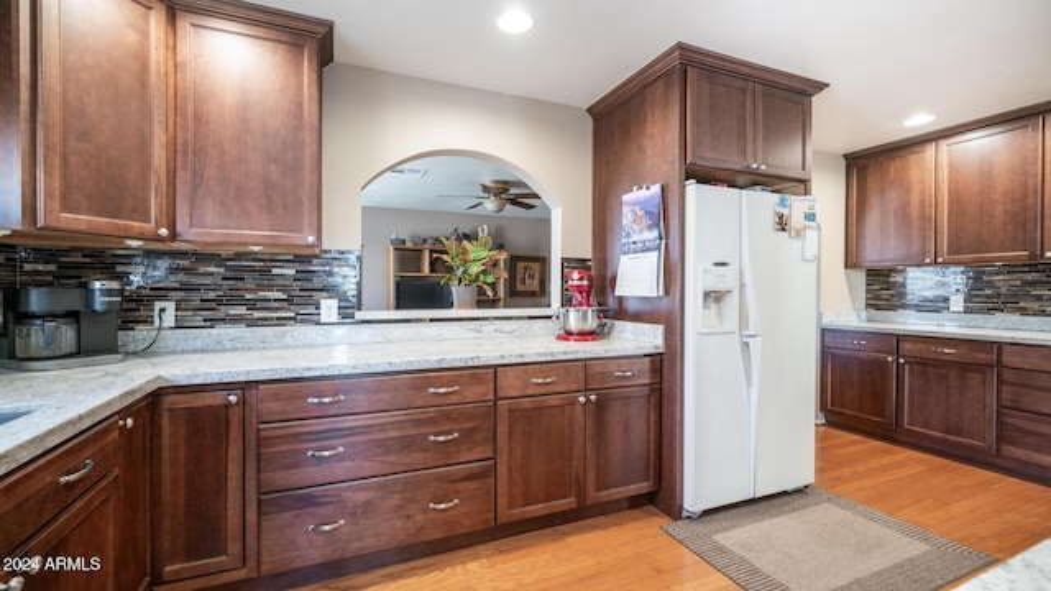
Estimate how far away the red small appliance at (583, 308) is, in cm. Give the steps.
Edge pixels: (579, 266), (581, 341)
Real size ≈ 40.6 cm
Apparent size = √((581 − 579)² + (341 − 266)²) = 75 px
Focal length ≈ 480 px
Distance from the camera = focal length × real size / apparent size = 480 × 40.6 / 75 = 259.8 cm
